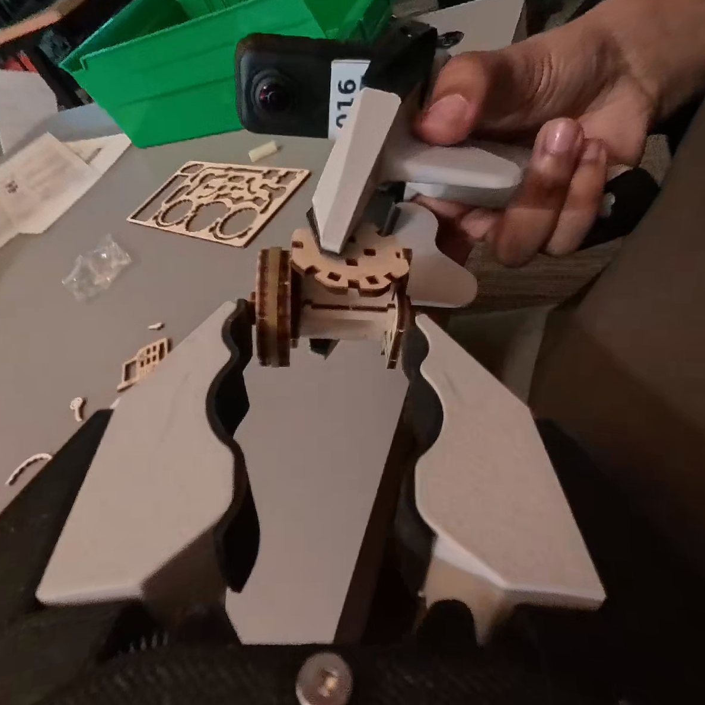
Of the small plastic bag at (96, 266) and the toothed disc at (355, 266), nearest the camera position is the toothed disc.
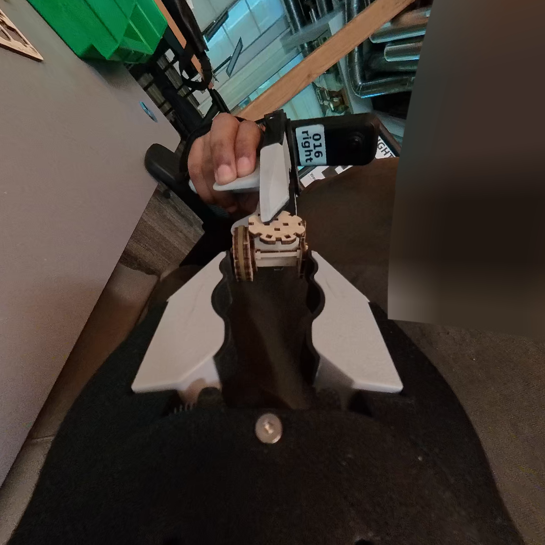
Of the point at (186, 392) and the wooden sub-assembly at (270, 244), nearest the camera position is the point at (186, 392).
